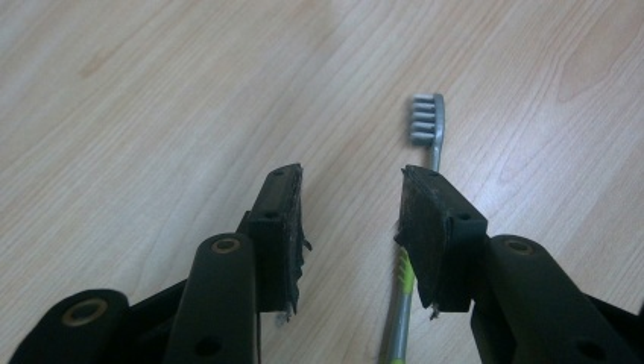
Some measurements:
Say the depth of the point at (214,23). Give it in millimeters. 194 mm
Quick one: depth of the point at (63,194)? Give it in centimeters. 18.1 cm
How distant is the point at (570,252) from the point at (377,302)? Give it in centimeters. 10.6 cm
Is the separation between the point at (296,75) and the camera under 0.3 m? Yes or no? yes
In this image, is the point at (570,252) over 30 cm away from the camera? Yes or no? no
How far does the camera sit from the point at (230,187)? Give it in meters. 0.181 m
